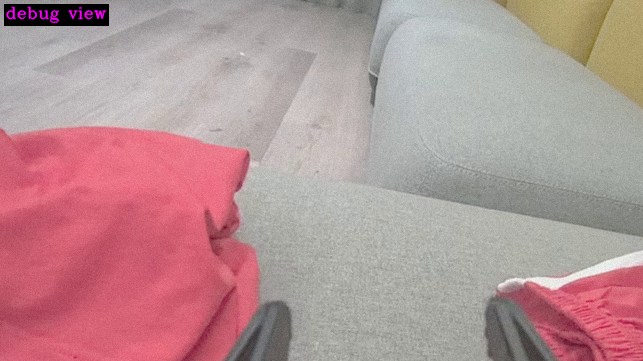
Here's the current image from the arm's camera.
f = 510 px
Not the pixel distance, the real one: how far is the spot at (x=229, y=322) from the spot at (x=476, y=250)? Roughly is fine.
roughly 0.20m
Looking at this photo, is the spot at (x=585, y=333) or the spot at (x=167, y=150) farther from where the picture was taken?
the spot at (x=167, y=150)
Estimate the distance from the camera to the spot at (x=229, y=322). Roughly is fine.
roughly 0.21m
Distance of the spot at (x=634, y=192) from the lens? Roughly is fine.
roughly 0.62m
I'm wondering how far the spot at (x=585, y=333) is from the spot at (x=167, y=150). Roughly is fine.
roughly 0.23m
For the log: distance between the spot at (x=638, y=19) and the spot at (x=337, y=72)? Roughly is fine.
roughly 1.17m
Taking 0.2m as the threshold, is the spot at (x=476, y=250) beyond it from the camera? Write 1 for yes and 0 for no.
1
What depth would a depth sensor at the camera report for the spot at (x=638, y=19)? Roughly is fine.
roughly 1.31m
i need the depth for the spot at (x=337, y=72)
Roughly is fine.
roughly 2.20m
